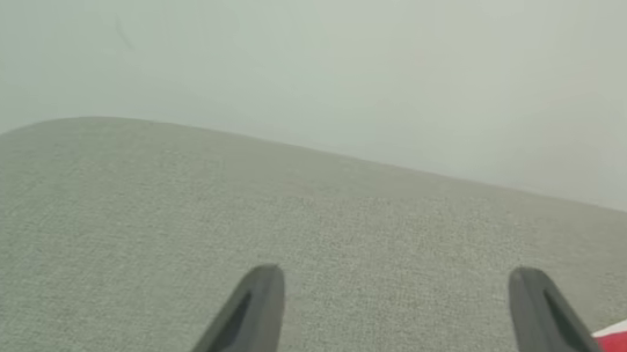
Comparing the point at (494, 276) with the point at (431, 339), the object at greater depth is the point at (494, 276).
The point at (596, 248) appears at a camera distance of 35.9 centimeters.
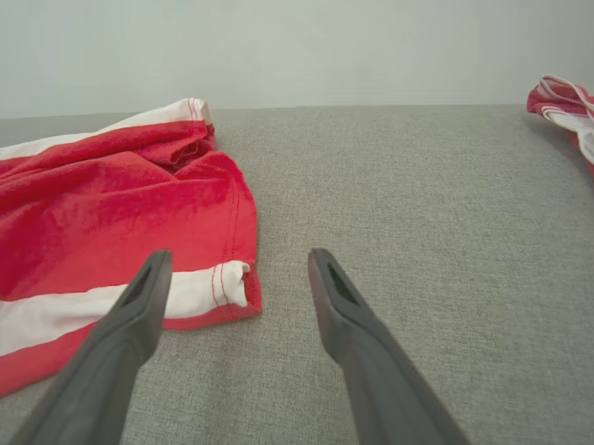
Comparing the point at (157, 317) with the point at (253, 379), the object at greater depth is the point at (253, 379).
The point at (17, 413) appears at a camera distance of 14.3 centimeters.
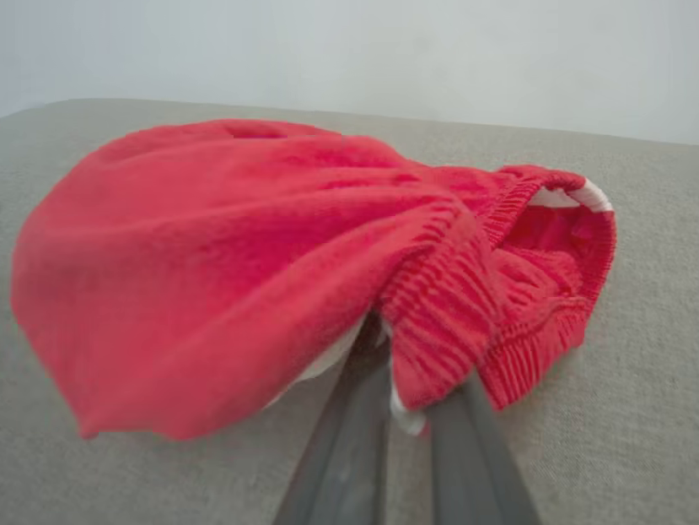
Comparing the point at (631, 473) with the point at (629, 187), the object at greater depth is the point at (629, 187).
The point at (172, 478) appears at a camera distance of 16.4 centimeters.
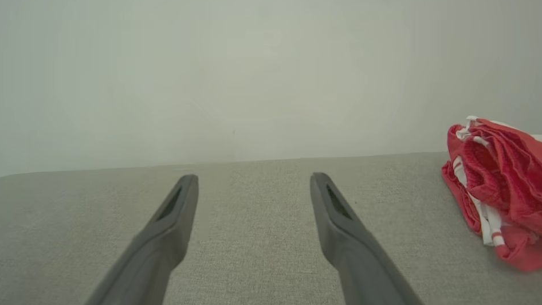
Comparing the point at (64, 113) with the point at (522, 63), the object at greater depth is the point at (64, 113).
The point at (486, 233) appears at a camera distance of 25.9 centimeters.
